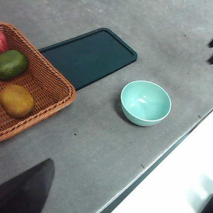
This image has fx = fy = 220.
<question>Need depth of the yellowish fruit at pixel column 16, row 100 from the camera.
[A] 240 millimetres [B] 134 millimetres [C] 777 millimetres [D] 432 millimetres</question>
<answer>[D]</answer>
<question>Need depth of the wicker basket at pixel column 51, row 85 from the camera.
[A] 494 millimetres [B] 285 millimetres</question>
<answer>[A]</answer>
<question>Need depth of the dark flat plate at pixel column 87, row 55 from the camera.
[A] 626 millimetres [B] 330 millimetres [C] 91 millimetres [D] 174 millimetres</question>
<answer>[A]</answer>
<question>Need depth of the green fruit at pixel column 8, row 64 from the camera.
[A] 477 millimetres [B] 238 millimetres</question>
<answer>[A]</answer>
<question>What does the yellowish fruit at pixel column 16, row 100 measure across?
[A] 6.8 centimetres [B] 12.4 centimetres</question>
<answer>[A]</answer>
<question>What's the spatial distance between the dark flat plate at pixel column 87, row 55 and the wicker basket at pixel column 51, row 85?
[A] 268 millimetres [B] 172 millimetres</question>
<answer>[B]</answer>
